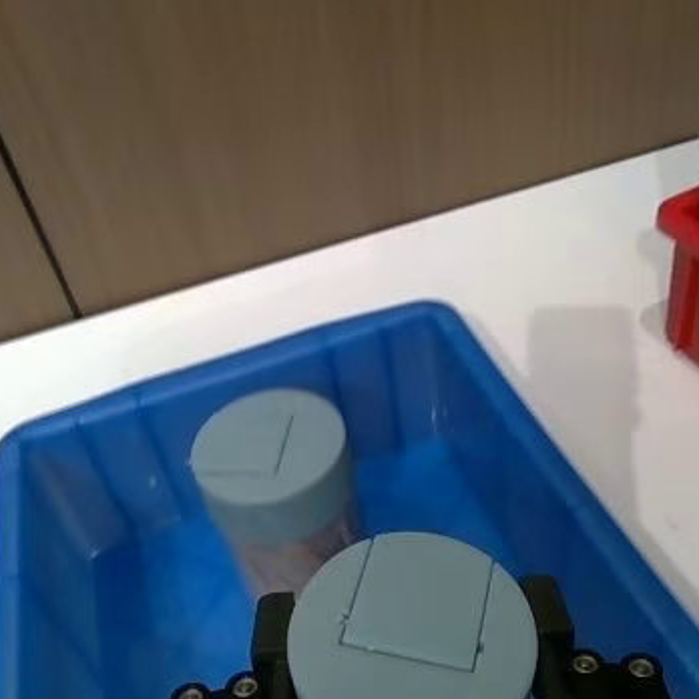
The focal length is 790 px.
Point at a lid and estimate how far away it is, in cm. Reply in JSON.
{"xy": [268, 456], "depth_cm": 23.8}
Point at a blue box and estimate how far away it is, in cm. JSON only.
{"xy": [121, 603], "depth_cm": 30.2}
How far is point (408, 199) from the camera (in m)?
0.507
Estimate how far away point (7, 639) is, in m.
0.216
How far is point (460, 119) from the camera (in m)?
0.487
